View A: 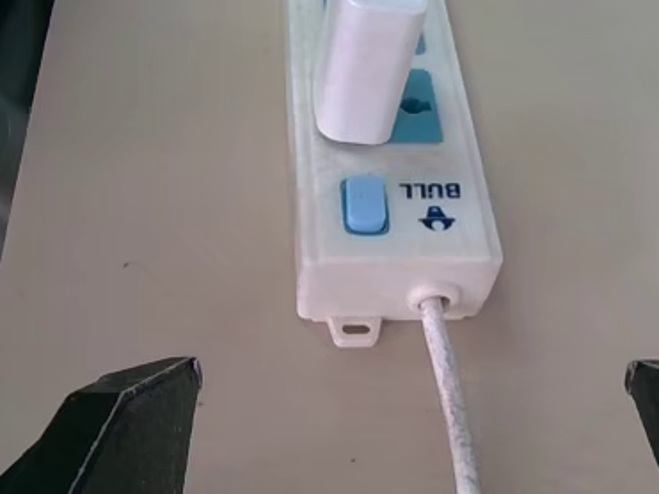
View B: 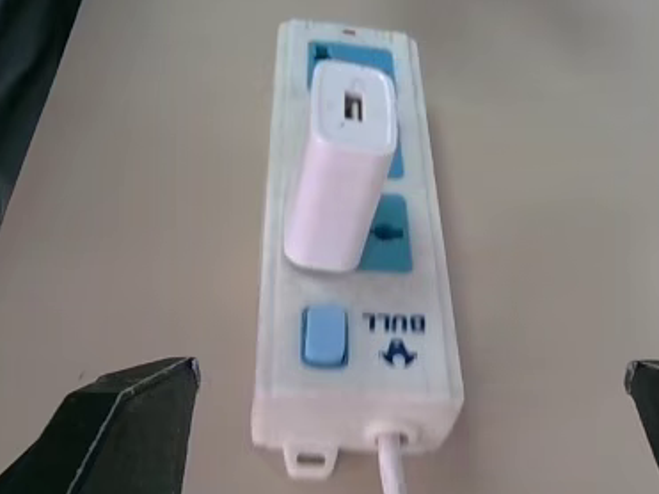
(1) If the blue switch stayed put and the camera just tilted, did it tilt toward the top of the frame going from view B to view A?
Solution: No
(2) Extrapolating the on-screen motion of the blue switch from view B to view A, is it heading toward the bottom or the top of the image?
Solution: The top
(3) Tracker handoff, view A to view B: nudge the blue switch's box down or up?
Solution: Down
